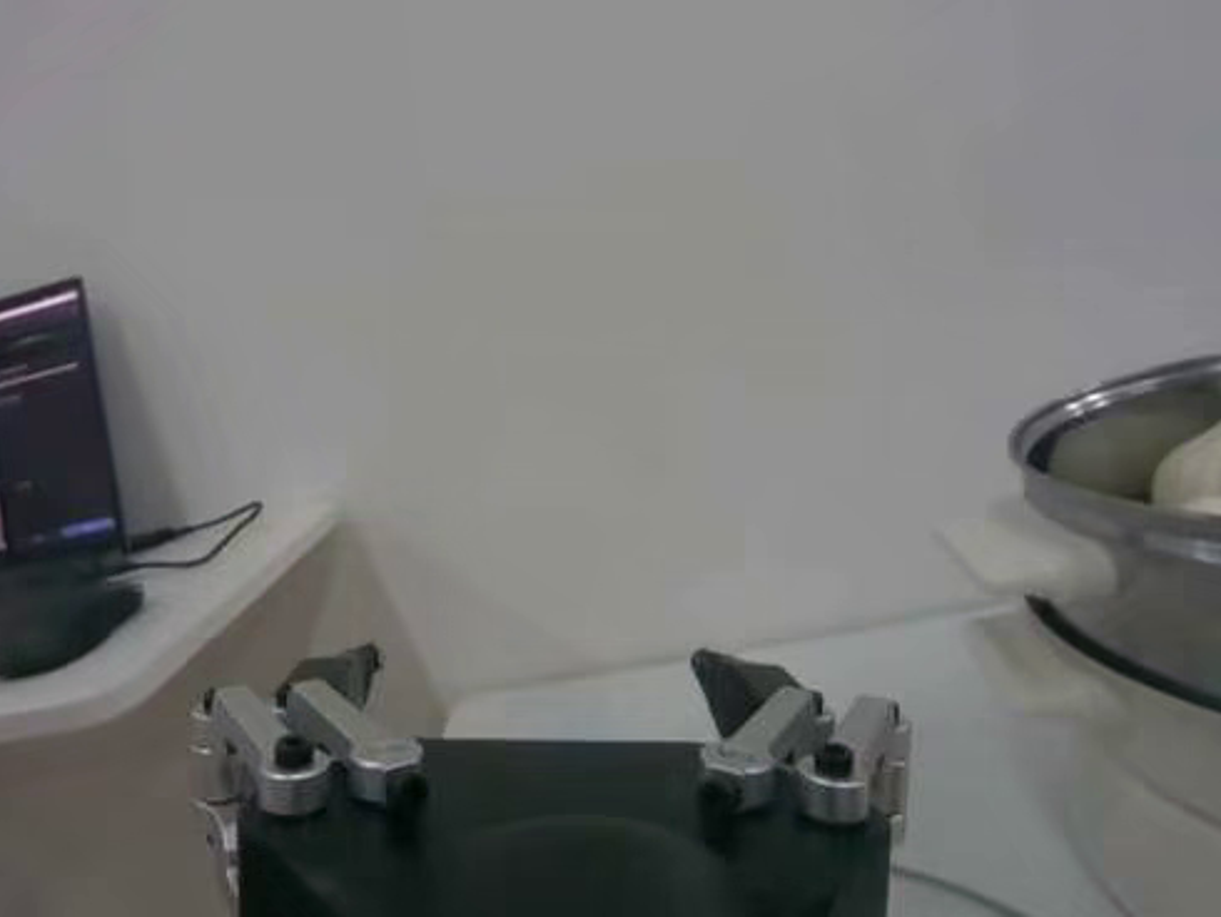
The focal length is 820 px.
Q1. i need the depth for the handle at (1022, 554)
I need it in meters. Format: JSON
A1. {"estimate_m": 0.339}

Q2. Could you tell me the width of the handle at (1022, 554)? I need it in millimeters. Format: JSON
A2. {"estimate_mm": 63}

